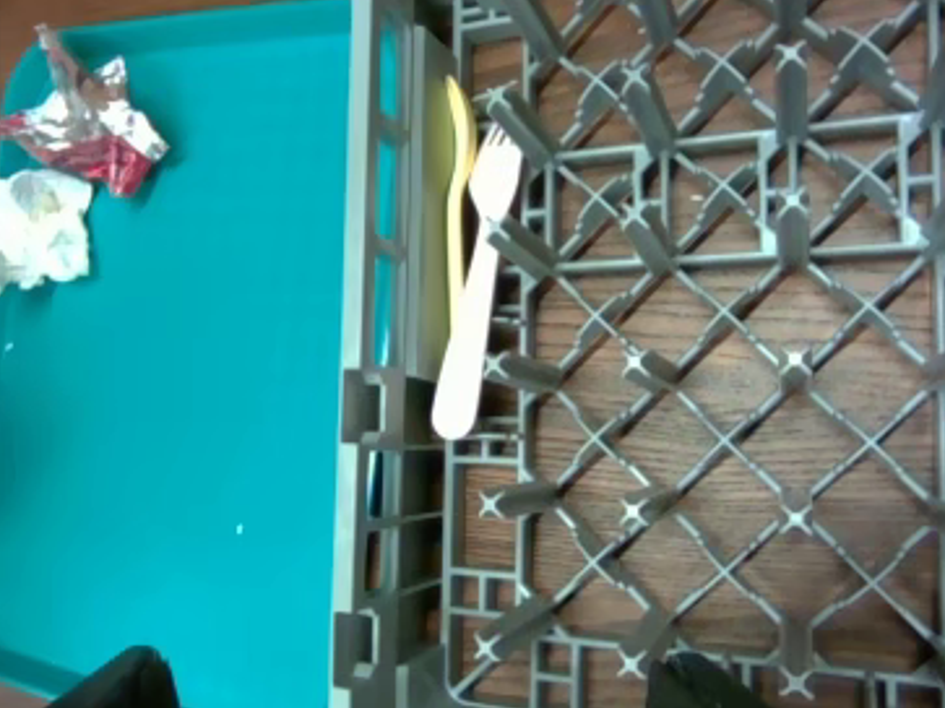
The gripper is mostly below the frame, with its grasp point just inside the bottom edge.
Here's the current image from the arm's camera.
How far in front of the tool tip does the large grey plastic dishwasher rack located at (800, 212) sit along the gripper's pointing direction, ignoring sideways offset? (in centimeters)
Roughly 21.3 cm.
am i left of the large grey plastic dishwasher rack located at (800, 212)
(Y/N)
Y.
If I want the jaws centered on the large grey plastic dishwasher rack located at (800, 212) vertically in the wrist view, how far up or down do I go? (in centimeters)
Up by 0.7 cm.
